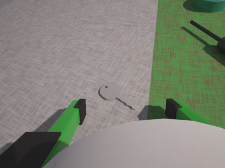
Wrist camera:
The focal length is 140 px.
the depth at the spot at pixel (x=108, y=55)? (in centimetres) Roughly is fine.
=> ~22 cm.
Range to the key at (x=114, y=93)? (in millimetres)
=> ~173 mm.
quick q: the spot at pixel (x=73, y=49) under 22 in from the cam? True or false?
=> True.
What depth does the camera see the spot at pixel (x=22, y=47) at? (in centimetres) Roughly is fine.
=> ~26 cm.
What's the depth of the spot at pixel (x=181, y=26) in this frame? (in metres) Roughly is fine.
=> ~0.24 m.
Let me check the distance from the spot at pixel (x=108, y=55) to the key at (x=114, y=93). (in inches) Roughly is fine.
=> ~3 in.
